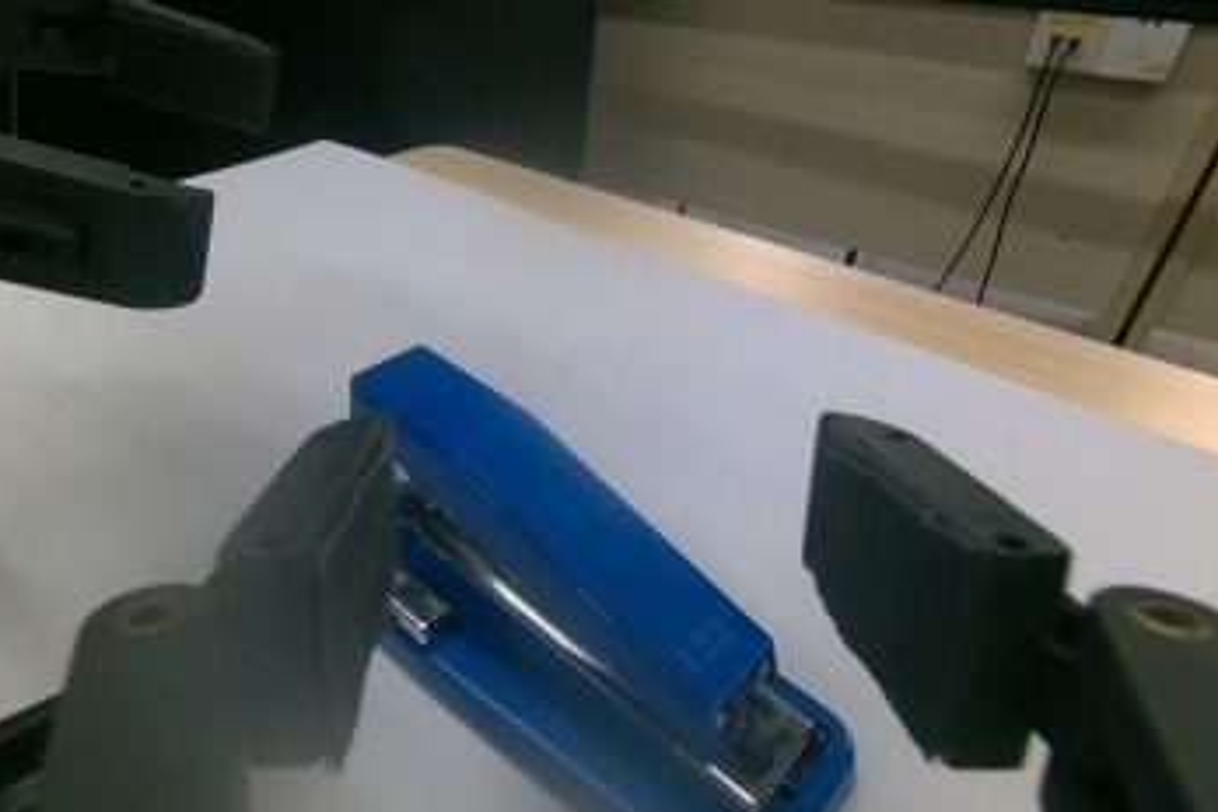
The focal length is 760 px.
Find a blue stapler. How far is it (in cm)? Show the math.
Location: (568, 635)
Endpoints: (477, 726), (654, 532)
Span in pixels = √((654 - 477)² + (726 - 532)²) = 263 px
True span ≈ 5.9 cm
Distance = focal length · true span / span in pixels = 760 · 5.9 / 263 = 17.0 cm
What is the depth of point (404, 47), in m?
0.905
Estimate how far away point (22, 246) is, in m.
0.121
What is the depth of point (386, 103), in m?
0.920
